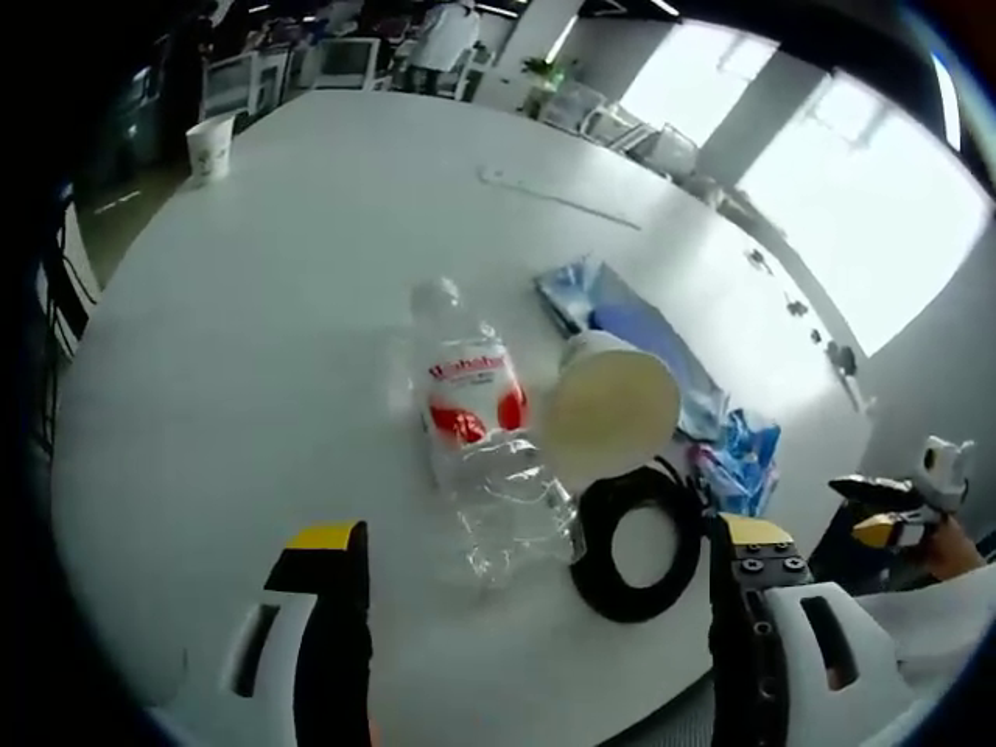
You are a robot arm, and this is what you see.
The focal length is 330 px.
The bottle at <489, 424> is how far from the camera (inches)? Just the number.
5.6
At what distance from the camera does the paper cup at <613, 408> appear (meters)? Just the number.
0.162
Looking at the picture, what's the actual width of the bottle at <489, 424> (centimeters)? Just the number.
4.8
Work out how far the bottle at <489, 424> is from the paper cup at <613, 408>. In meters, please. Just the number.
0.063
